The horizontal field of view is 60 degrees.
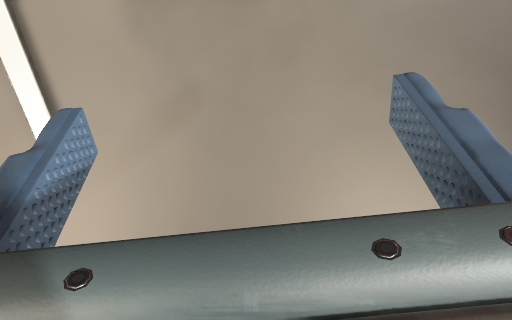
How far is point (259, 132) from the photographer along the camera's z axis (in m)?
0.334

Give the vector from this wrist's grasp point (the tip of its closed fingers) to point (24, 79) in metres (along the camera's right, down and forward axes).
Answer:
(-0.148, -0.037, 0.130)

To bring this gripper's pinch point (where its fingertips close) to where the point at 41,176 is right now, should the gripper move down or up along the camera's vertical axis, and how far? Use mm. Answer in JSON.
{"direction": "down", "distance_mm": 21}

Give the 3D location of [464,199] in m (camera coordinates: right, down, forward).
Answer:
(0.052, 0.010, 0.110)

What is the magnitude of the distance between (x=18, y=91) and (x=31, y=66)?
0.070ft

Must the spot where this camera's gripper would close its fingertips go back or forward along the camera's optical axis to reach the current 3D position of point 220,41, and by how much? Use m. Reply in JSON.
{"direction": "forward", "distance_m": 0.131}

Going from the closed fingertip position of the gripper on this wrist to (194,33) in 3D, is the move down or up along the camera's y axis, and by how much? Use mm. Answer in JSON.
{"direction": "up", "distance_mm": 66}

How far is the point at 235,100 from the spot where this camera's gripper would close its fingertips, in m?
0.158

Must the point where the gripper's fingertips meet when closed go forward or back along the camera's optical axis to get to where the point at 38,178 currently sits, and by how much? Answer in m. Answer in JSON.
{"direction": "back", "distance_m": 0.040}

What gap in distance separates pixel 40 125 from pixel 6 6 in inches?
3.23

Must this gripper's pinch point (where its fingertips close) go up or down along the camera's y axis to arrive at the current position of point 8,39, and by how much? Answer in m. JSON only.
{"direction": "up", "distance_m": 0.059}

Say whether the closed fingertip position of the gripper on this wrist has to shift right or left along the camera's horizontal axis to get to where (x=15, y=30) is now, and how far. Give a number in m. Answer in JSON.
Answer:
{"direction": "left", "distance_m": 0.145}

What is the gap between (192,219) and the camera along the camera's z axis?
37.8 centimetres

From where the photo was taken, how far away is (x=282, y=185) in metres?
0.363

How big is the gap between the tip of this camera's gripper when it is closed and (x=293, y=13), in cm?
14.9

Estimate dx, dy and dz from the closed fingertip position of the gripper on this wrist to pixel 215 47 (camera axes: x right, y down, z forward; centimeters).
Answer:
(-2.1, -5.9, 13.3)

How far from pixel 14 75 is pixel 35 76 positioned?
0.013 m

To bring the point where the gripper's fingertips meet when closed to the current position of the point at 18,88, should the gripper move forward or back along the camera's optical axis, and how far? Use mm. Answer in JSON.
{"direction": "forward", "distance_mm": 134}

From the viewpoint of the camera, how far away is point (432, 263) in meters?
0.068

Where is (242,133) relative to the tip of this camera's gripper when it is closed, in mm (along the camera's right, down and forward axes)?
(-4, -3, 171)
